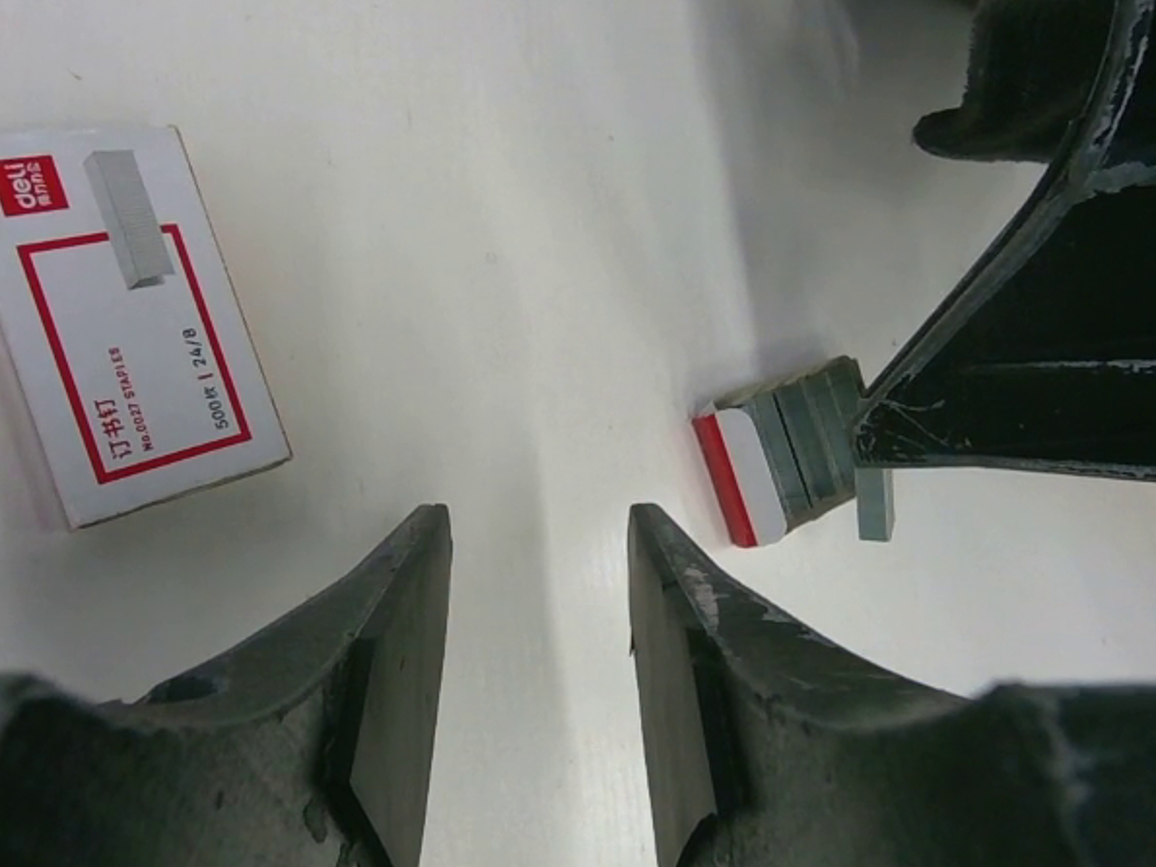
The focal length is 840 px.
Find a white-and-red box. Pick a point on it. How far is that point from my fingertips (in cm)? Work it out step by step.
Where the fingertips would meet: pixel (538, 524), depth ~ 14.9 cm
White-and-red box: pixel (133, 352), depth ~ 14.6 cm
Ahead = object depth - fingertip depth = 14.6 - 14.9 = -0.3 cm
Right of the fingertips ~ -7.1 cm
Down from the fingertips ~ -3.0 cm
Total distance = sqrt(ahead**2 + right**2 + down**2) = sqrt((-0.3)**2 + (-7.1)**2 + (-3.0)**2) = 7.7 cm
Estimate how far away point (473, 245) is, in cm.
20.5
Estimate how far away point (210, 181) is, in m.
0.172
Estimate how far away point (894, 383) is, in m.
0.197
